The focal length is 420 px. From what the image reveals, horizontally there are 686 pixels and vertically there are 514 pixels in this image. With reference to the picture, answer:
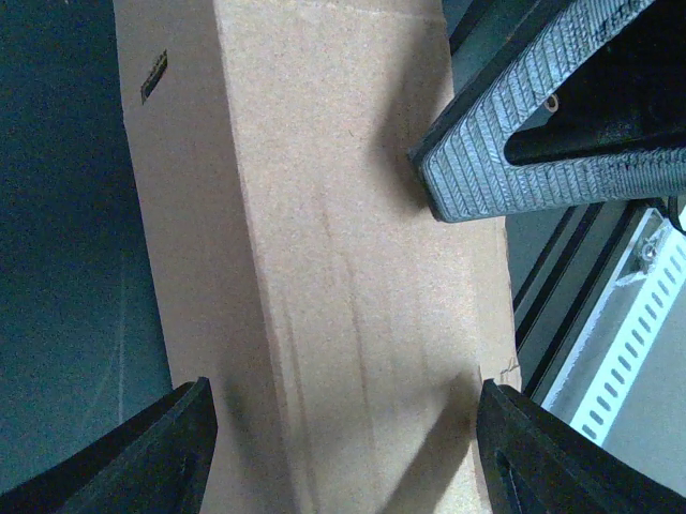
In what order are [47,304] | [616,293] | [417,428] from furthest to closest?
[616,293]
[47,304]
[417,428]

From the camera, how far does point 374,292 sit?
0.085 metres

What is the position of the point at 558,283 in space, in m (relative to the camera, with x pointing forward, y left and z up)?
(0.266, -0.137, -0.015)

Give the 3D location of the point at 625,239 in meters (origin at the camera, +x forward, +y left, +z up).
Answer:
(0.290, -0.196, 0.015)

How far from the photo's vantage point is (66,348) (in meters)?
0.157

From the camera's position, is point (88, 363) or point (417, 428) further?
point (88, 363)

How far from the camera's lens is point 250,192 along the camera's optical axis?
72mm

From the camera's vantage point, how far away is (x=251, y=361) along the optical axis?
0.082 meters

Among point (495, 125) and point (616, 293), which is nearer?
point (495, 125)

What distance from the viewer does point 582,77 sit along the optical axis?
0.357ft

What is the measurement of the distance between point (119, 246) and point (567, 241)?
254 mm

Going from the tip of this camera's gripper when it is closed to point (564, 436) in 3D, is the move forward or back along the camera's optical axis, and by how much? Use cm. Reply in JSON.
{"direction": "back", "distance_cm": 3.0}

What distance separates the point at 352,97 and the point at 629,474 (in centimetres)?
7.5

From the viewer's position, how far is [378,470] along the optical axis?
8.6 cm

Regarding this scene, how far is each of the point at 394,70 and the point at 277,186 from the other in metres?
0.036

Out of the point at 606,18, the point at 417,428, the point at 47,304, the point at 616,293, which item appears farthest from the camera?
the point at 616,293

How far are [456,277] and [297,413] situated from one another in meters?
0.045

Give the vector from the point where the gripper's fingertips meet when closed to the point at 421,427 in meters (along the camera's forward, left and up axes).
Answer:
(-0.004, -0.016, -0.003)

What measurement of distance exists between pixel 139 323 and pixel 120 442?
114mm

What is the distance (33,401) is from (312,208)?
146 mm

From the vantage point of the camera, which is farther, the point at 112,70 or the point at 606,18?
the point at 112,70

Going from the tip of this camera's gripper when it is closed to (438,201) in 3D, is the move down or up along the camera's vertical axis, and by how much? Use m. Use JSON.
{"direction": "up", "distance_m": 0.044}

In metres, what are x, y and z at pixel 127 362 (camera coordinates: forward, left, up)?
(0.166, 0.086, -0.041)

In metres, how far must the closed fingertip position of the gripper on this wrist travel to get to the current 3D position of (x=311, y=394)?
0.020

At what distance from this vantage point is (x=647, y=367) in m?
0.310

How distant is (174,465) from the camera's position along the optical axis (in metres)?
0.076

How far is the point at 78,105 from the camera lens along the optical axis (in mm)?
154
